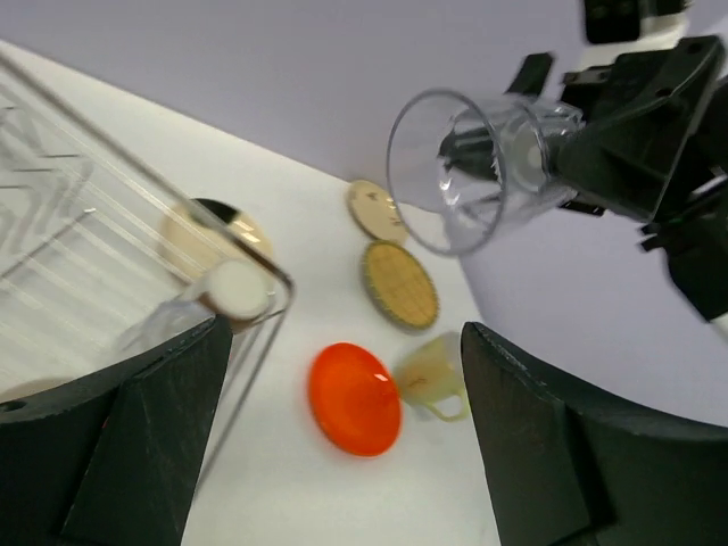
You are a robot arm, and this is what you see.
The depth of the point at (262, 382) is 51.2 cm.
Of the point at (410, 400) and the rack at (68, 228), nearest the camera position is the rack at (68, 228).
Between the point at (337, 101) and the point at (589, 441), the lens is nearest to the point at (589, 441).
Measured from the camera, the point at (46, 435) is 6.4 cm away.
